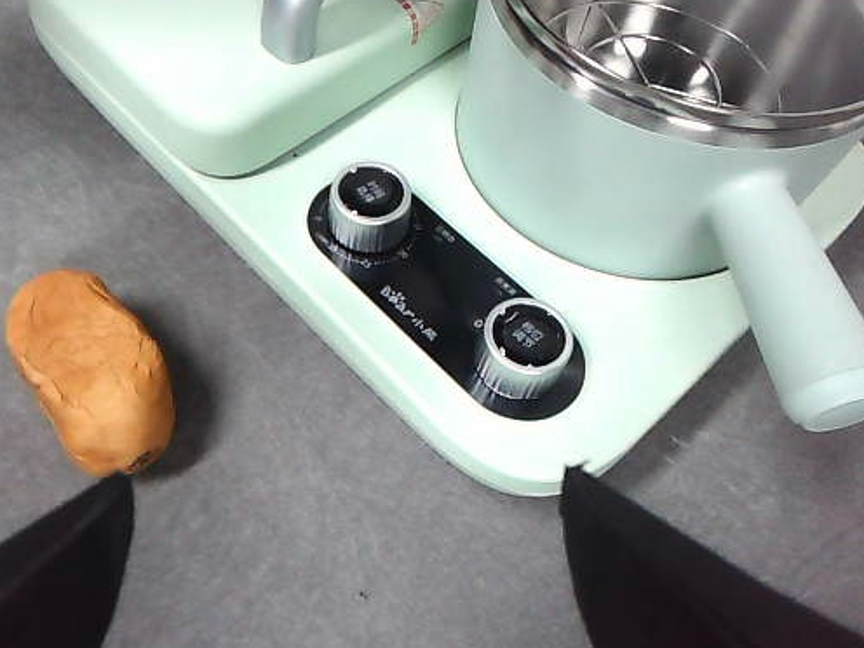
### If this photo were rotated 90 degrees clockwise, would the pot handle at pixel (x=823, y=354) end up below or above the potato?
below

### Suppose someone pokes the lid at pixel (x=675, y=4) so it slides right in the picture; does it go away from the centre or toward the centre of the frame?
away from the centre

### From the camera's view, the potato is not on which side of the pot handle: left or right?
right

### Does the lid come after or before the image centre in a right-to-left scan?
before

